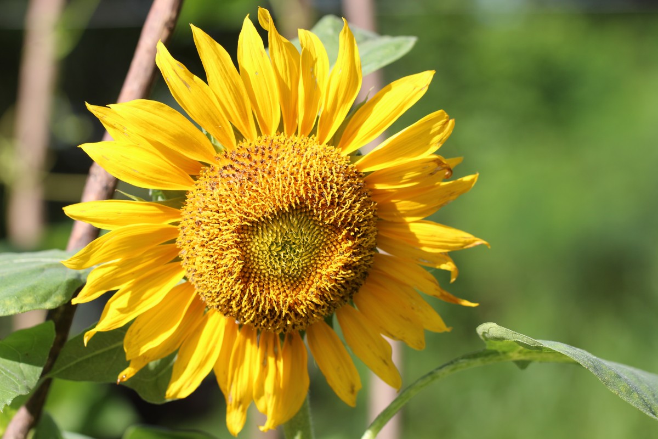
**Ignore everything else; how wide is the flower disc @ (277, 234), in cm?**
Approximately 9.9 centimeters.

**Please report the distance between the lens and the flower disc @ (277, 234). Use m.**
It's roughly 0.566 meters from the lens.

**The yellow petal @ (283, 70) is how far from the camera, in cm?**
53.9 centimeters, roughly.

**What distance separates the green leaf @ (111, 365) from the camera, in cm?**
54.7 centimeters from the camera.

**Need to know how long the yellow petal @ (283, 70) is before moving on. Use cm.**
It comes to about 6.5 centimeters.

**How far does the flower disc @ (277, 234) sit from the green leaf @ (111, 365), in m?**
Roughly 0.110 meters.

